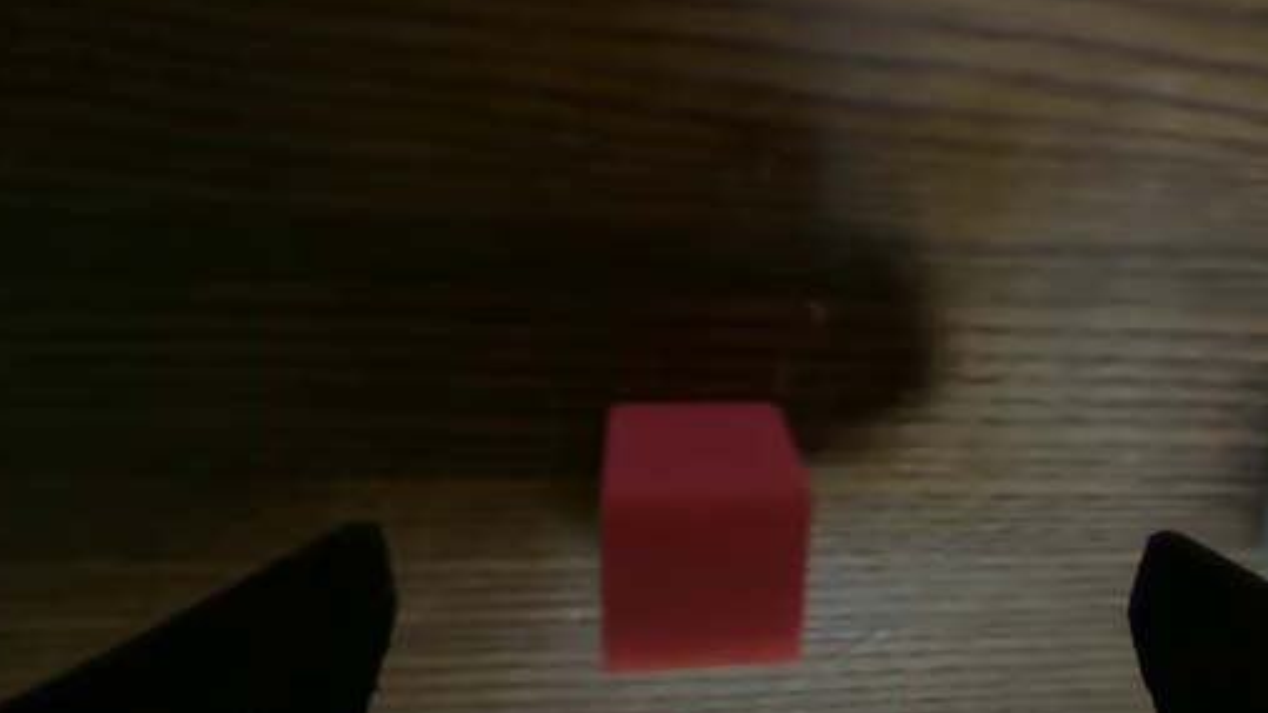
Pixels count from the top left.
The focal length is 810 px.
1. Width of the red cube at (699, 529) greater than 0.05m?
no
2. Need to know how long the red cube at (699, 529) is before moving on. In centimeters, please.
3.6cm
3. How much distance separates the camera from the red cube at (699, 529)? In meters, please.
0.094m
